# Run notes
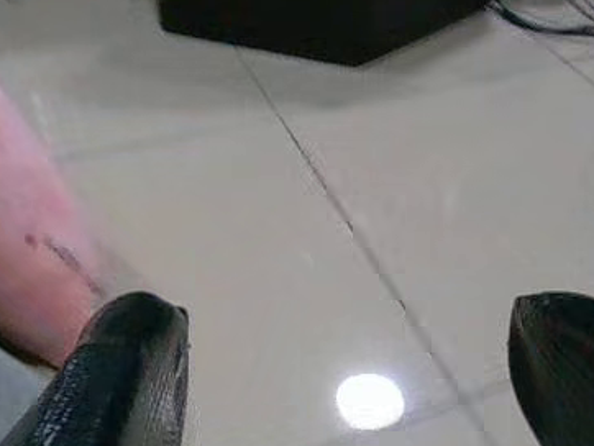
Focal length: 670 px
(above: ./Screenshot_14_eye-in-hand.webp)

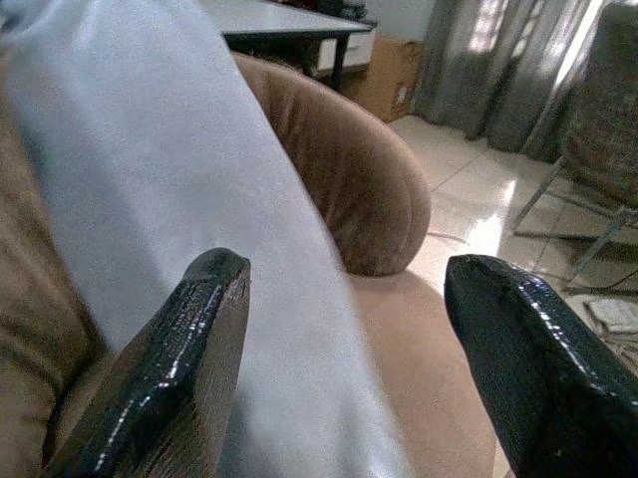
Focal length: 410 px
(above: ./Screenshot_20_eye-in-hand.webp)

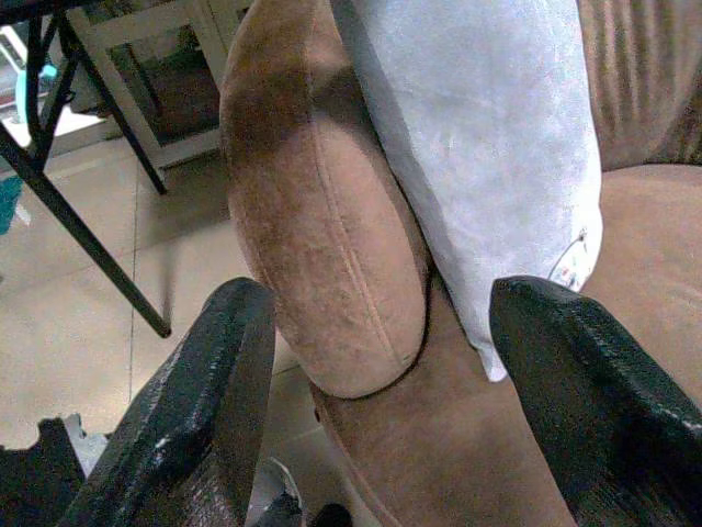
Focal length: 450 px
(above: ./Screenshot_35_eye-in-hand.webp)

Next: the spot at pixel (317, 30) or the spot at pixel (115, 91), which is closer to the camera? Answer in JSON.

{"estimate": "spot at pixel (317, 30)"}

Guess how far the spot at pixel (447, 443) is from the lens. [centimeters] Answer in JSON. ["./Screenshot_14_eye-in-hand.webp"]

{"estimate_cm": 64.1}

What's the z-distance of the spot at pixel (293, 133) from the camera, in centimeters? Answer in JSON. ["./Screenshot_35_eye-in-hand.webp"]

{"estimate_cm": 31.9}

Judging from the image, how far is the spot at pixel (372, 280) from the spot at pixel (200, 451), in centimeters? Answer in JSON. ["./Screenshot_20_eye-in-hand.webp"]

{"estimate_cm": 64.9}

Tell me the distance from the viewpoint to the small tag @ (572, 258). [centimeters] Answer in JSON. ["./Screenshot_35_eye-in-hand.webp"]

{"estimate_cm": 40.1}

